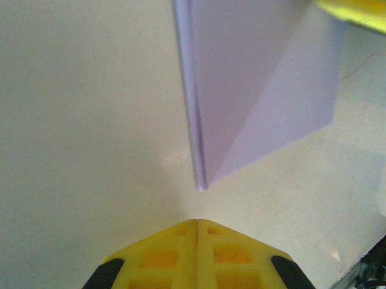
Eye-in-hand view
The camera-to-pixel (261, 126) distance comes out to 10.8 cm.
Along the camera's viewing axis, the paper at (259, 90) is 10.1 cm out.
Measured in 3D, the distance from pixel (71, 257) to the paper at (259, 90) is 9.4 cm.
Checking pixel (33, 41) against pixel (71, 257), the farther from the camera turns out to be pixel (71, 257).
